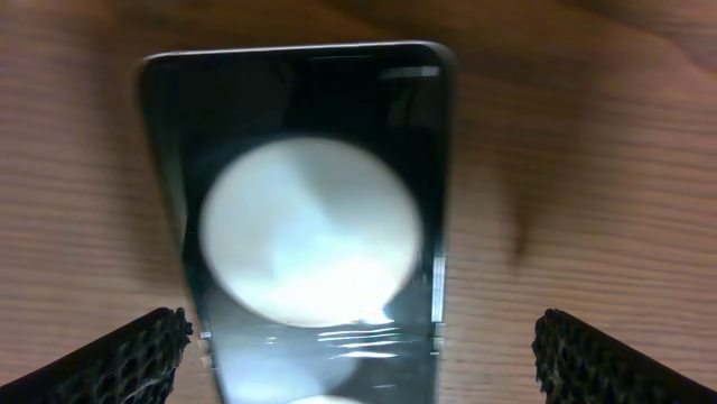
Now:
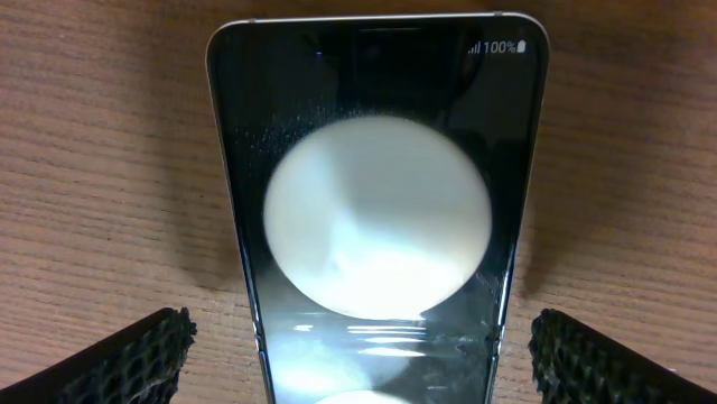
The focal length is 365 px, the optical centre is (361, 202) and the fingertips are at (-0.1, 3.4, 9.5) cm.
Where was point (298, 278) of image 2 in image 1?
[240, 292]
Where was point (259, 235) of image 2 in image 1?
[198, 251]
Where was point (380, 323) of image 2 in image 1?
[324, 329]
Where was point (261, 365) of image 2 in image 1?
[213, 382]
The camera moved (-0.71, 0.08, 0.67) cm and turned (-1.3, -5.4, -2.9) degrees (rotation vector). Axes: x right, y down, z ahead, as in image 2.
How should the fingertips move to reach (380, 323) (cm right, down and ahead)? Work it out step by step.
In image 1: (324, 329)
Lens distortion: small
Corrected for the turn = (324, 329) rotated by (1.3, 5.4, 2.9) degrees = (353, 318)
Shift in x = 353 − 380 = -27 px
Pixels from centre = 353 − 361 = -8 px
Depth = (focal length × move right − pixels from centre × move ahead) / shift = (365 × (-0.71) − (-8) × 0.67) / (-27) = (-259.15 − (-5.36)) / (-27) = -253.79 / (-27) = 9.4 cm
Right of the camera = (x − centre x) × depth / focal length = (380 − 361) × 9.4 / 365 = 0.5 cm
Down from the camera = (y − centre y) × depth / focal length = (323 − 202) × 9.4 / 365 = 3.1 cm
Offset = (right, down, depth) − fingertips = (0.5, 3.1, 9.4) − (-0.1, 3.4, 9.5) = (0.6, -0.3, -0.1) cm
Would the fingertips close on that exact spot? yes
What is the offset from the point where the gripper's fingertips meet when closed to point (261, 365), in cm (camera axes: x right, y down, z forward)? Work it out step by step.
In image 1: (213, 382)
Lens distortion: small, but there's too little parallax to triangulate reliably
Depth by eye ≈ 11.0 cm
Right of the camera = (x − centre x) × depth / focal length = (261 − 361) × 11.0 / 365 = -3.0 cm
Down from the camera = (y − centre y) × depth / focal length = (365 − 202) × 11.0 / 365 = 4.9 cm
Offset = (right, down, depth) − fingertips = (-3.0, 4.9, 11.0) − (-0.1, 3.4, 9.5) = (-2.9, 1.5, 1.5) cm
Would the fingertips close on that exact spot? no
